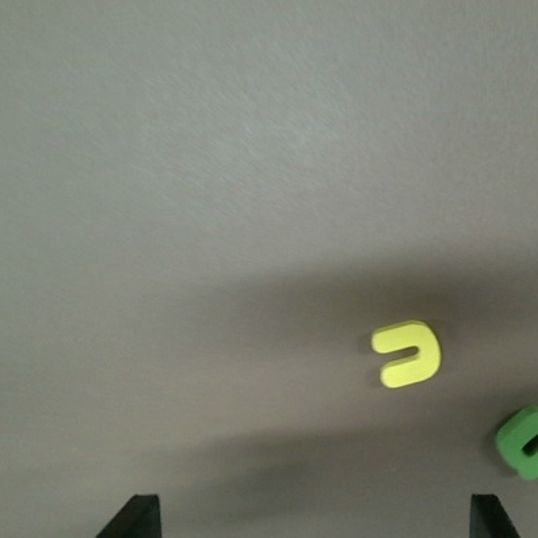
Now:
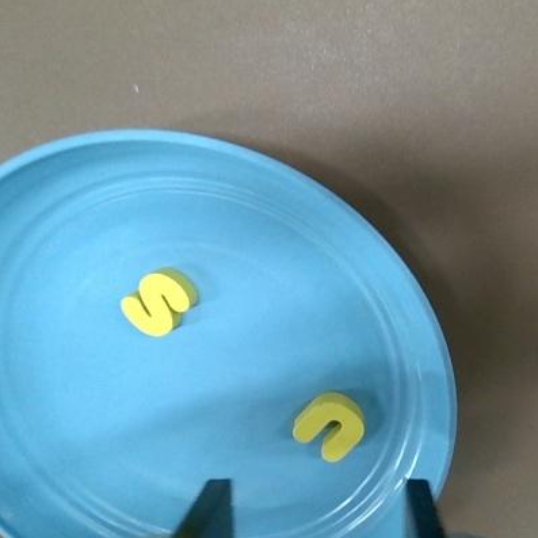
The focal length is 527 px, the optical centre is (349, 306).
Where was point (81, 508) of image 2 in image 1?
out of view
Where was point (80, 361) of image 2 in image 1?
out of view
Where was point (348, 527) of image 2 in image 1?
out of view
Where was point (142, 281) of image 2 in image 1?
out of view
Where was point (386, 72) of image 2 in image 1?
out of view
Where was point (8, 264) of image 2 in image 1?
out of view
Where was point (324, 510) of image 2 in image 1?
out of view
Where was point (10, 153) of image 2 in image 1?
out of view
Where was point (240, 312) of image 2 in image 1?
out of view
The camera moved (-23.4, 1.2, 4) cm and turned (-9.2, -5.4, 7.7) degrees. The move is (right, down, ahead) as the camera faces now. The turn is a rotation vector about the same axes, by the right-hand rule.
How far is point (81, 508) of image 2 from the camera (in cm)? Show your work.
Same point in image 1: out of view, so can't triangulate
Depth by eye: about 21.9 cm
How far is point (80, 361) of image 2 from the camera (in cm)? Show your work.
Same point in image 1: out of view, so can't triangulate
Depth by eye: about 20.0 cm
